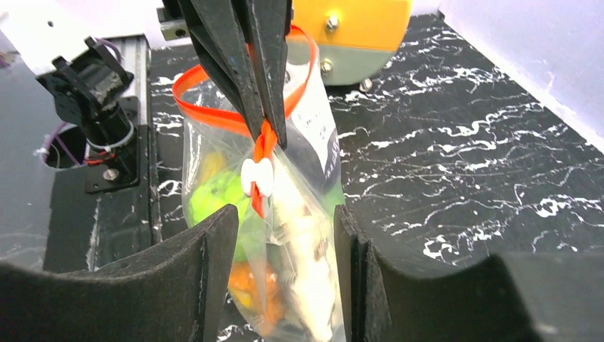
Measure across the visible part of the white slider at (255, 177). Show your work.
Actual size ≈ 1.3 cm
Opposite edges: (241, 177), (273, 177)
Apparent size = 273 - 241 = 32 px
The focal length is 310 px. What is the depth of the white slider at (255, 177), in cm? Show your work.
Depth = focal length · actual size / apparent size = 310 · 1.3 / 32 = 12.6 cm
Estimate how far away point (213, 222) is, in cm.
11.2
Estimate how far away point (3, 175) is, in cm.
43.1
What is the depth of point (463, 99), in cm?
58.4
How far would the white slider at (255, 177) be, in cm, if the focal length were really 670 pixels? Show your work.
Depth = focal length · actual size / apparent size = 670 · 1.3 / 32 = 27.2 cm
